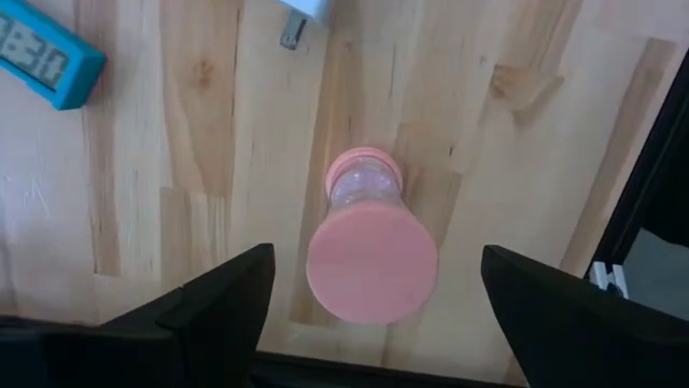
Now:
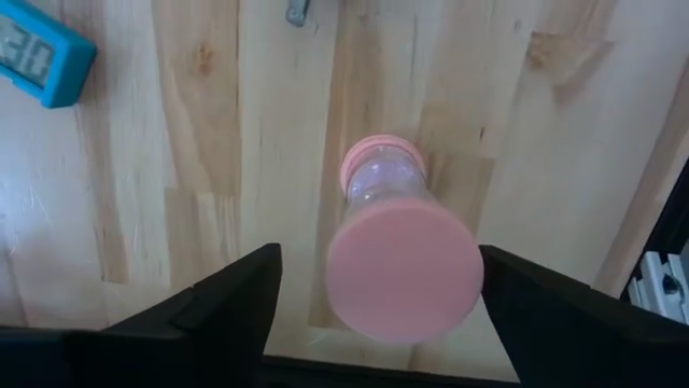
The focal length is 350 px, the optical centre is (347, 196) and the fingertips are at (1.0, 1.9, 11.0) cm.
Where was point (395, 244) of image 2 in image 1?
[362, 240]
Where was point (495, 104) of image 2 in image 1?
[463, 125]
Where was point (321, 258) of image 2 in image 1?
[303, 254]
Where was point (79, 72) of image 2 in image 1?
[89, 79]
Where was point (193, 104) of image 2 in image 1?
[192, 112]
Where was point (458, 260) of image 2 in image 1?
[417, 256]
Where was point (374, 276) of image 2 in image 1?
[344, 266]
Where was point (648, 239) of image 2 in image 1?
[596, 251]
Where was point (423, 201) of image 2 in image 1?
[395, 206]
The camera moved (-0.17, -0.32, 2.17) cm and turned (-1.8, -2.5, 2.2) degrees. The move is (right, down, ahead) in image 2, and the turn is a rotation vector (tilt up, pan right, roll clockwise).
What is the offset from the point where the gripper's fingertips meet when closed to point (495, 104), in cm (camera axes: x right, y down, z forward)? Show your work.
Match in image 1: (463, 125)
Lens distortion: small
Corrected for the turn = (463, 125) rotated by (1.8, 2.5, -2.2) degrees = (478, 107)
Shift in x = 478 − 495 = -17 px
Pixels from centre = 478 − 347 = 131 px
Depth = (focal length × move right − pixels from centre × move ahead) / shift = (350 × (-0.17) − 131 × 2.17) / (-17) = (-59.5 − 284.27) / (-17) = -343.77 / (-17) = 20.2 cm
Right of the camera = (x − centre x) × depth / focal length = (495 − 347) × 20.2 / 350 = 8.5 cm
Down from the camera = (y − centre y) × depth / focal length = (104 − 196) × 20.2 / 350 = -5.3 cm
From the fingertips = (right, down, depth) − fingertips = (8.5, -5.3, 20.2) − (1.0, 1.9, 11.0) = (7.5, -7.2, 9.2) cm
Between the fingers? no
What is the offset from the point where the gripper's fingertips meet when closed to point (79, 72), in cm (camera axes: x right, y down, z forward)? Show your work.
Match in image 1: (89, 79)
Lens distortion: small
Corrected for the turn = (89, 79) rotated by (1.8, 2.5, -2.2) degrees = (105, 80)
Shift in x = 105 − 79 = 26 px
Pixels from centre = 105 − 347 = -242 px
Depth = (focal length × move right − pixels from centre × move ahead) / shift = (350 × (-0.17) − (-242) × 2.17) / 26 = (-59.5 − (-525.14)) / 26 = 465.64 / 26 = 17.9 cm
Right of the camera ≈ -13.9 cm
Down from the camera ≈ -6.4 cm
From the fingertips = (right, down, depth) − fingertips = (-13.9, -6.4, 17.9) − (1.0, 1.9, 11.0) = (-14.9, -8.3, 6.9) cm
Between the fingers? no
